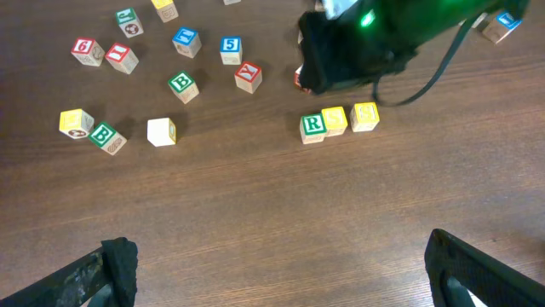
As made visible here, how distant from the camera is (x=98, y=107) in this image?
42.6 centimetres

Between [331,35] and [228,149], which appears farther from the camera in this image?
[228,149]

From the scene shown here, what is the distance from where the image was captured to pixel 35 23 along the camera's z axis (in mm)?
486

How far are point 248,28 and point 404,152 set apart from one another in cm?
32.5

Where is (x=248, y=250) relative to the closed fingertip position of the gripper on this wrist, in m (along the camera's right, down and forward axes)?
(-0.031, 0.090, 0.259)

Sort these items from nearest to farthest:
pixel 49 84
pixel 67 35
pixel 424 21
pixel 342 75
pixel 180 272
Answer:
pixel 424 21, pixel 342 75, pixel 180 272, pixel 49 84, pixel 67 35

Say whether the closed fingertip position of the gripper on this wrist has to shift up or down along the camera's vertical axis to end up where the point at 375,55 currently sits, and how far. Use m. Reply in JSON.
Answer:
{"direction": "up", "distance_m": 0.111}

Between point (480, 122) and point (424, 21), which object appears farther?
point (480, 122)

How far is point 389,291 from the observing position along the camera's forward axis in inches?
13.23

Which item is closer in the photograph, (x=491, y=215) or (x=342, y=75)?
(x=342, y=75)

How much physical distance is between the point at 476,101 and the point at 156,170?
0.491m

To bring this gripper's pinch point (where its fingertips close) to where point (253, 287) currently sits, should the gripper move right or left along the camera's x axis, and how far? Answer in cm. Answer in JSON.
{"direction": "left", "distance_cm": 2.3}

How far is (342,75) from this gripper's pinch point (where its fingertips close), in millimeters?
179

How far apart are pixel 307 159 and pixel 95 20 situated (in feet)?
1.476

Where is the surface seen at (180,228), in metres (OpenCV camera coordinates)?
(-0.121, 0.099, 0.364)

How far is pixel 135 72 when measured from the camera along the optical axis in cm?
44.8

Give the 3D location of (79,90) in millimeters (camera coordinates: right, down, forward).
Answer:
(-309, -100, 437)

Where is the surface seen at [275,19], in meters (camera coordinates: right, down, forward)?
(0.004, -0.235, 0.482)

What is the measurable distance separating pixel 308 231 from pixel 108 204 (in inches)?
10.78

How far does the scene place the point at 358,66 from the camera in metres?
0.232

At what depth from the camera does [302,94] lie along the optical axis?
43.0 centimetres

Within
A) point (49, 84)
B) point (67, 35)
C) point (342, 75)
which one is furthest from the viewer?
point (67, 35)

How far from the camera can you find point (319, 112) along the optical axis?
0.419 meters

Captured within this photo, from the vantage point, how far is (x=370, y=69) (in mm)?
232

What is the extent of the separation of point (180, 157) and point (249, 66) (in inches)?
6.56

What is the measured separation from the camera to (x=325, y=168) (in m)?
0.389

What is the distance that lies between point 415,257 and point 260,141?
0.254m
